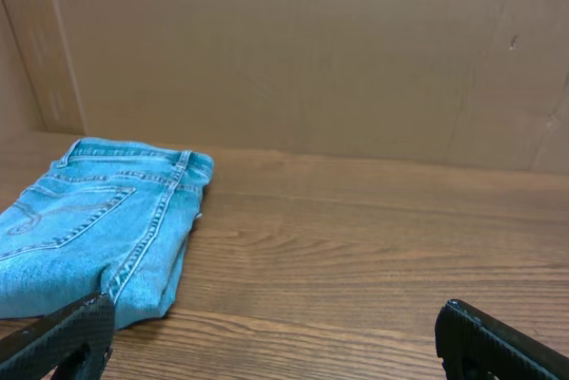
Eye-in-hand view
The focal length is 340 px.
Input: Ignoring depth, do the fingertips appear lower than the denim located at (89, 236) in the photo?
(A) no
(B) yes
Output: B
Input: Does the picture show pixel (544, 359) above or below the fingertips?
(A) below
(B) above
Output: A
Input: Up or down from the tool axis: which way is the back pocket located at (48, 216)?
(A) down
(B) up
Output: A
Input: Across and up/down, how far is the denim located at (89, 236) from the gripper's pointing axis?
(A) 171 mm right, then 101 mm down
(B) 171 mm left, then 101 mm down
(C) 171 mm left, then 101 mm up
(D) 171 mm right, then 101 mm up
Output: B
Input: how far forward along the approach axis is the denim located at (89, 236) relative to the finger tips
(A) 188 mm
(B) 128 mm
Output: A
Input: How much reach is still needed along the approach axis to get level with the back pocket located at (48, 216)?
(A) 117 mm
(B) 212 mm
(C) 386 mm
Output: B
